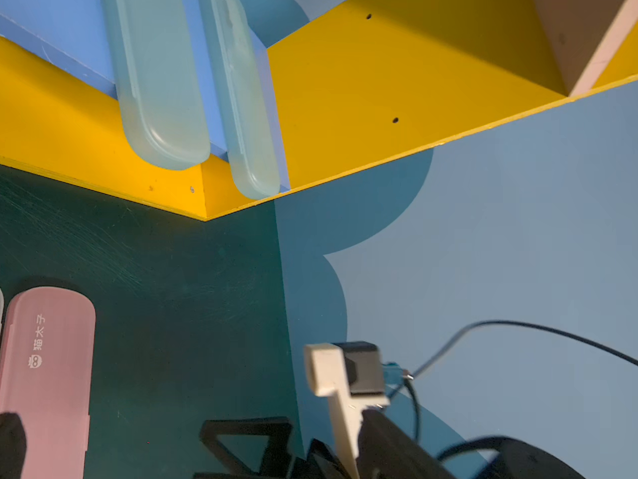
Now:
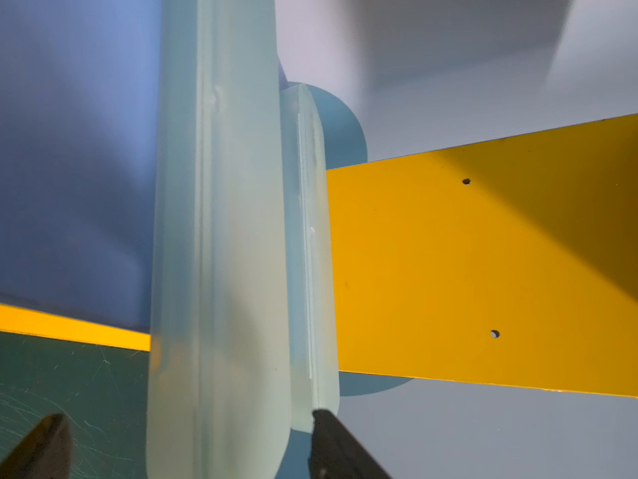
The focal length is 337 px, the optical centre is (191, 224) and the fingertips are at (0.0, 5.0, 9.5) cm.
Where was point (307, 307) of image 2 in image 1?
[231, 110]
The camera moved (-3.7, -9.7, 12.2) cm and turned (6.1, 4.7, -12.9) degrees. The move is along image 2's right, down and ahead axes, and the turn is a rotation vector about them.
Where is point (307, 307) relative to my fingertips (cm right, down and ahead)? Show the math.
In image 1: (231, 110)
Lens distortion: small, but non-square pixels can throw off triangulation
Depth by eye ≈ 19.3 cm
Right of the camera ≈ 6.6 cm
Down from the camera ≈ 4.4 cm
From the fingertips = (right, down, depth) - fingertips = (6.6, 4.4, 19.3) - (0.0, 5.0, 9.5) = (6.6, -0.6, 9.8) cm
Would closing now pinch that exact spot? no
